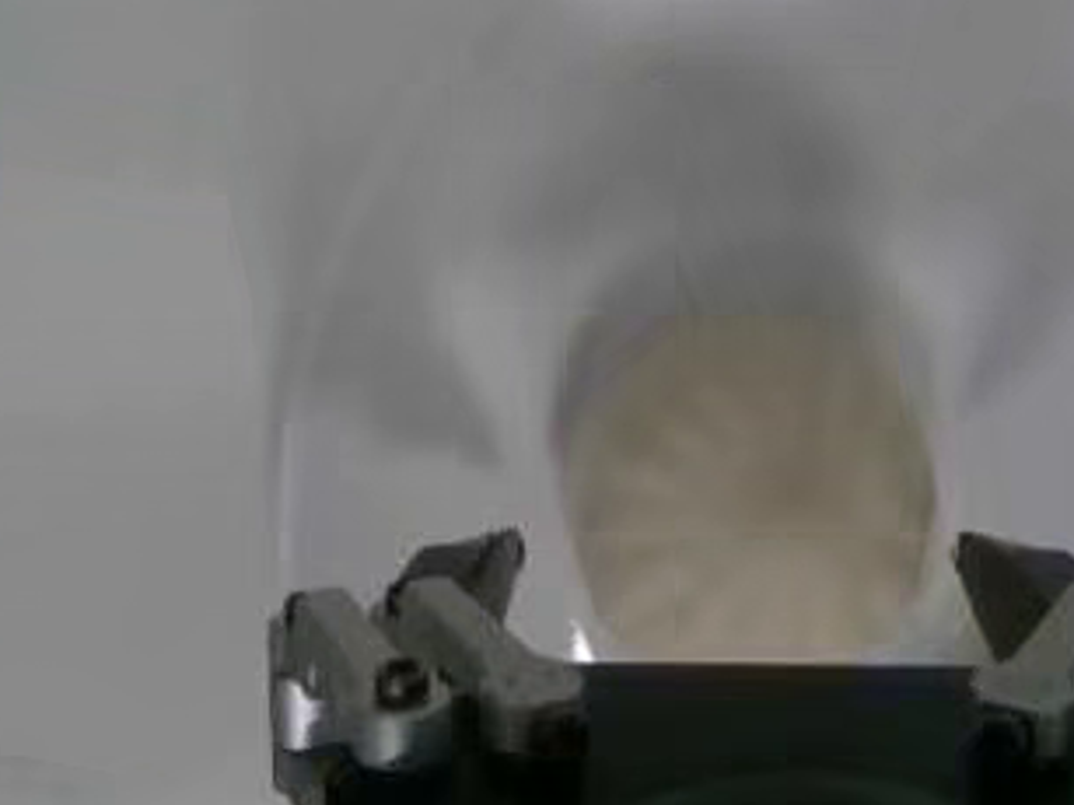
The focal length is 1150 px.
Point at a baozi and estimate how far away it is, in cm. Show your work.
Location: (739, 474)
Edges: (561, 482), (935, 482)
Size in pixels = 935 - 561 = 374 px
Actual size ≈ 8.3 cm
Depth = focal length * actual size / size in pixels = 1150 * 8.3 / 374 = 25.5 cm
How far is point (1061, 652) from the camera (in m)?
0.16
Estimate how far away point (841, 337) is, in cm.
25.8
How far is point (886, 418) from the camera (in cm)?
25.2
